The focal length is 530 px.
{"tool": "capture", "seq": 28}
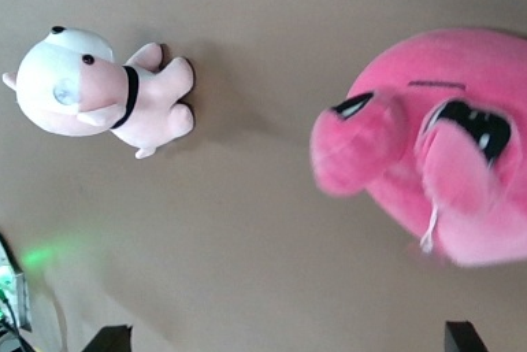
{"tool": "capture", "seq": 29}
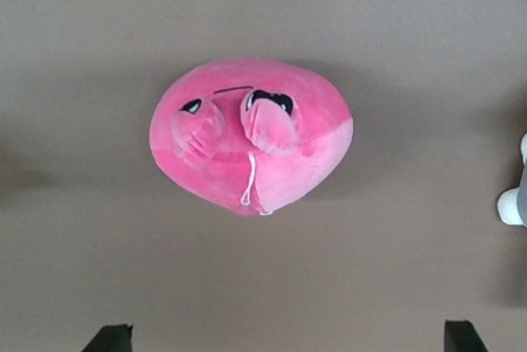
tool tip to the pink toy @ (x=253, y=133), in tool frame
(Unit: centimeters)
left by 3.9 cm, up by 3.6 cm, forward by 24.3 cm
